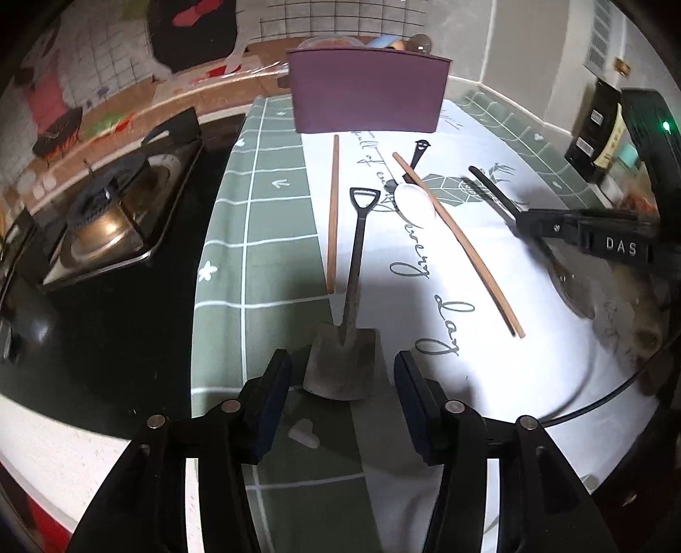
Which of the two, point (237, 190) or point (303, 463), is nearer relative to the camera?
point (303, 463)

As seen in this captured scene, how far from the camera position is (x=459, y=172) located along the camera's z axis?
0.231 m

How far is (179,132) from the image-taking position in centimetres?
22.9

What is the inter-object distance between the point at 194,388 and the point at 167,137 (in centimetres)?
40.5

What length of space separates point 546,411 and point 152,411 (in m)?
0.226

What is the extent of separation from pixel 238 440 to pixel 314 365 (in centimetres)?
6.5

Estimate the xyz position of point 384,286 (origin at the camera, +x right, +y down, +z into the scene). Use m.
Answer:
(0.025, -0.001, 0.154)

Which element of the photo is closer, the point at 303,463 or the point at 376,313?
the point at 303,463

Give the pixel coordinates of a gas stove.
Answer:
(110, 221)

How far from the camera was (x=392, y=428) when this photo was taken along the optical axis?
110mm

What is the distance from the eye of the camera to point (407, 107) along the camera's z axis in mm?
249

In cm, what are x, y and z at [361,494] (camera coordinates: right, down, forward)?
(0.9, 9.4, 9.1)

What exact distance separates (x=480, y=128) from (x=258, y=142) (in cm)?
33.5

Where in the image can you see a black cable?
(596, 404)

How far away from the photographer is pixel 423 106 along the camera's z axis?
24.8 cm

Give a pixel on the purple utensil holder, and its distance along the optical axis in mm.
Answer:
[367,92], 229 mm

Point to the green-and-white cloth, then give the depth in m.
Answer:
(255, 255), 0.162 m

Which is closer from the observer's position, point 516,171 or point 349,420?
point 349,420

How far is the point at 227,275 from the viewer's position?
0.149 metres

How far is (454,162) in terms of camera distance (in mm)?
243

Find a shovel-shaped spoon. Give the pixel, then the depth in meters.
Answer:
(340, 366), 0.126 meters

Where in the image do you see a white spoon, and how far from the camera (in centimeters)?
(414, 200), 18.9 centimeters

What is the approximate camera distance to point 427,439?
0.067 m
